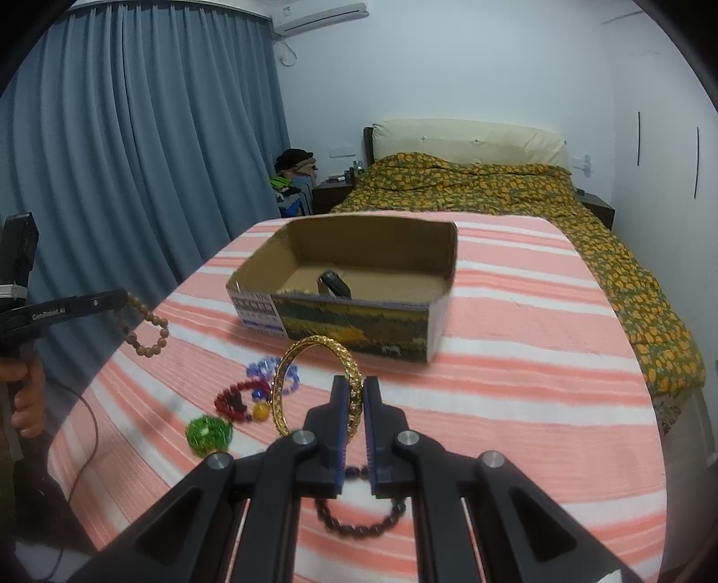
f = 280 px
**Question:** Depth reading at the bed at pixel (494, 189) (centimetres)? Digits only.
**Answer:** 159.8

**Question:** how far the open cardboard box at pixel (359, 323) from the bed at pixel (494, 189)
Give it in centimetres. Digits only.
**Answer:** 183.5

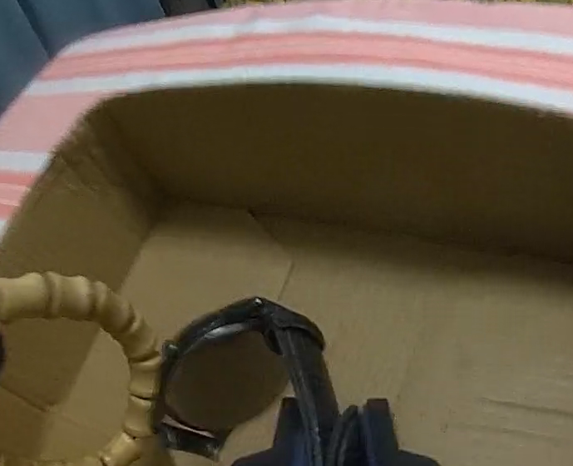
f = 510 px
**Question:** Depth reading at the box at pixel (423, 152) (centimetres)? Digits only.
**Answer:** 21.2

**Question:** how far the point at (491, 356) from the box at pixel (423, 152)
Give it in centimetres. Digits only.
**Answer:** 9.5

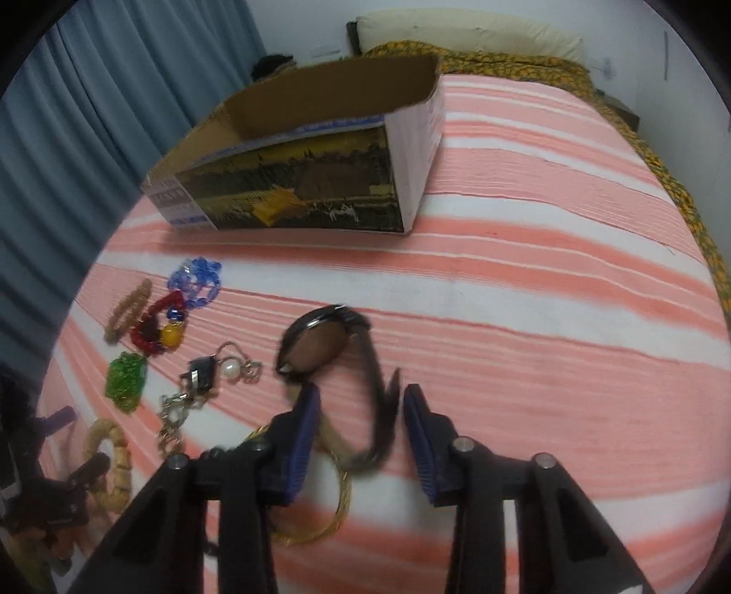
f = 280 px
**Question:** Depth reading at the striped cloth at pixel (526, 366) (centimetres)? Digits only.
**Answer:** 12.2

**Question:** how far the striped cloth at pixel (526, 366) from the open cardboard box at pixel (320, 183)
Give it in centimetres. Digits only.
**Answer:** 15.8

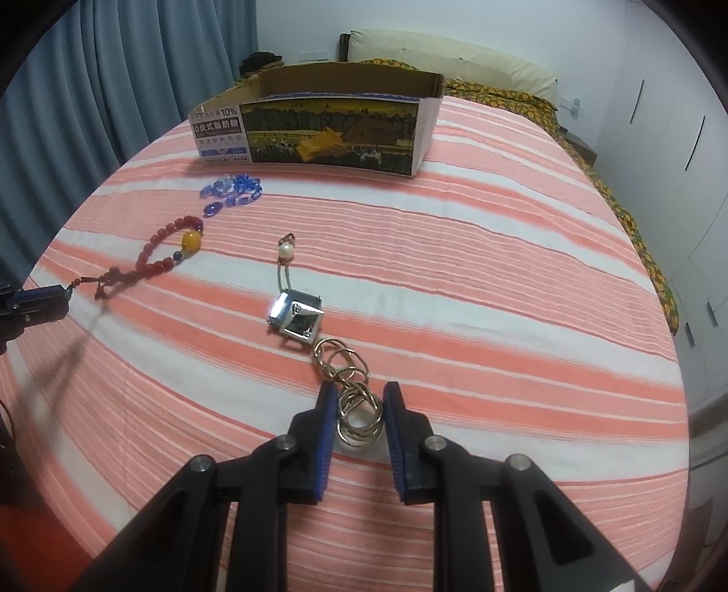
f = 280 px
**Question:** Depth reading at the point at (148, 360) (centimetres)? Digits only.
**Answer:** 14.4

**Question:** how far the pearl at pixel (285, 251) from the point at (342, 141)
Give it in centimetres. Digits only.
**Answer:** 13.7

